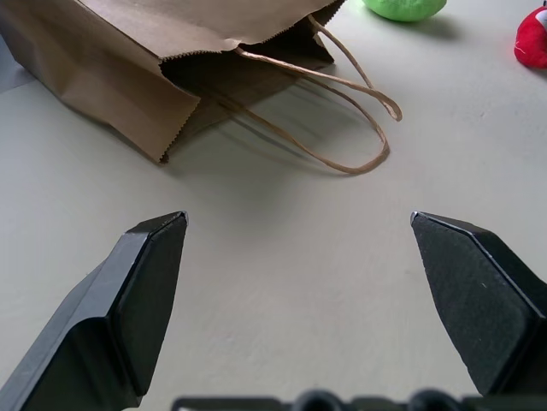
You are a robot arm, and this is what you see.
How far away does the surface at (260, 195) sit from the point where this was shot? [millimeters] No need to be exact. Relative to the camera, the surface at (260, 195) sits at a depth of 185 mm.
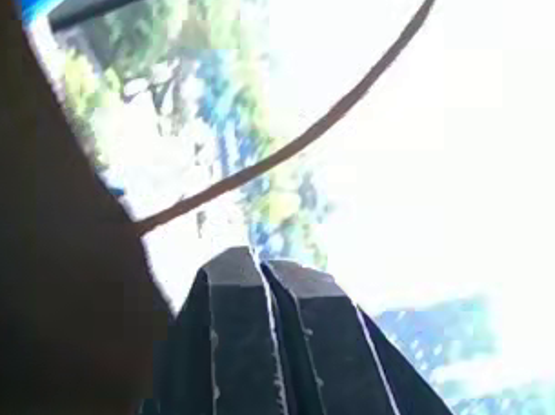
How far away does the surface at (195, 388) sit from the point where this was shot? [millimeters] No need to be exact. Relative to the camera, the surface at (195, 388) sits at a depth of 70 mm.
